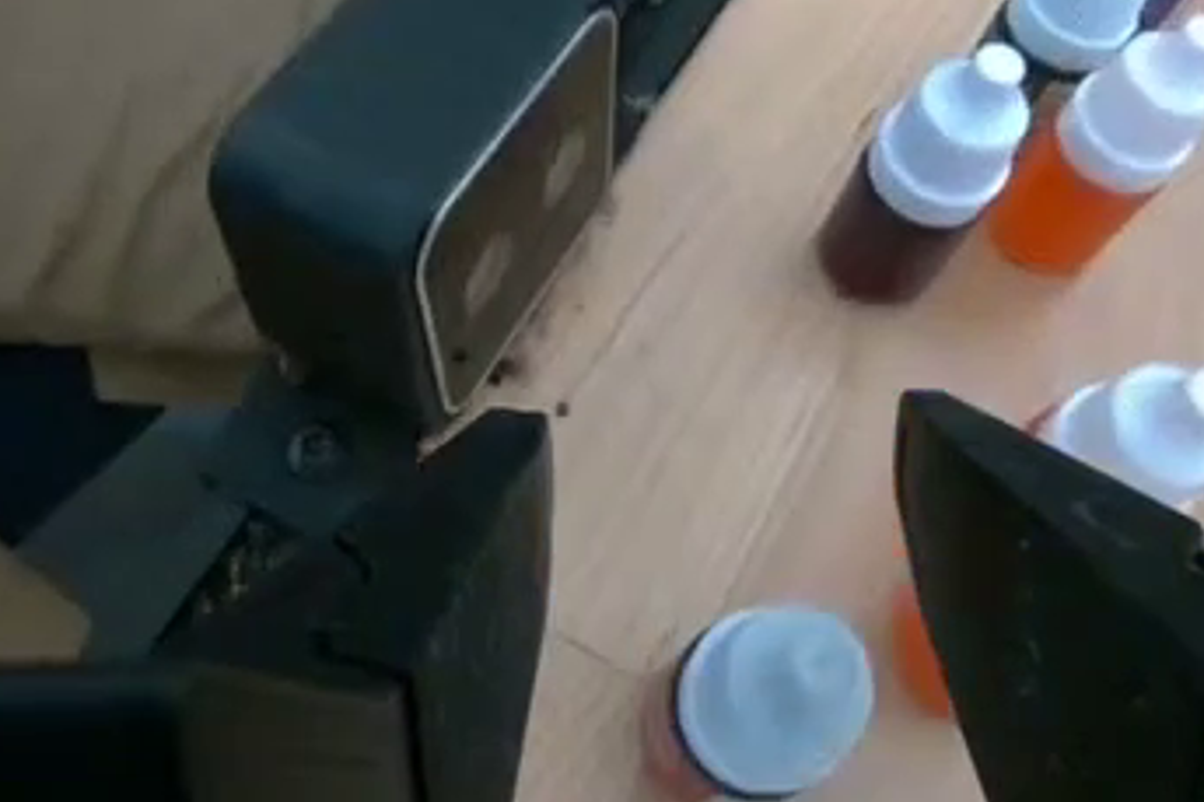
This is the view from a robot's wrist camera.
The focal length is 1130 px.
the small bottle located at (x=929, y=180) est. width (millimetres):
17
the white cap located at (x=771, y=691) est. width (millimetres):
19
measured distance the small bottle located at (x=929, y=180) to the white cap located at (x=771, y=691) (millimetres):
69
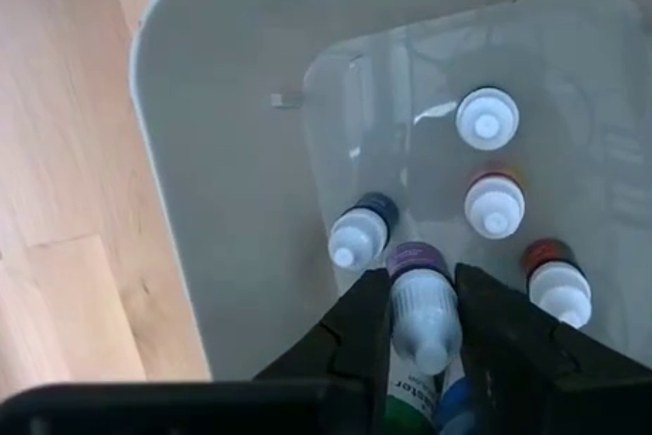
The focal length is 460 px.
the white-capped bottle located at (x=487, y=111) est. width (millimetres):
17
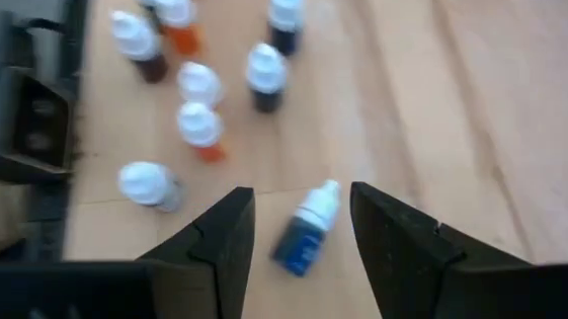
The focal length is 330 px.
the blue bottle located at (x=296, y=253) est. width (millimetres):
17
